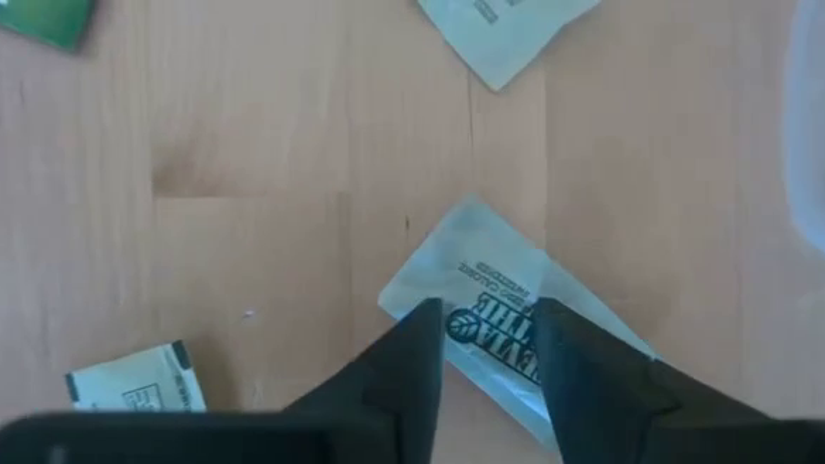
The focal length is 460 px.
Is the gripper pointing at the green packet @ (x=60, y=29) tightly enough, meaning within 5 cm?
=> No.
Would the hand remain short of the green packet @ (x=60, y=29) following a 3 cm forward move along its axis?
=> No.
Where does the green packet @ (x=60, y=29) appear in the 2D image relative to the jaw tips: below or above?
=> Above.
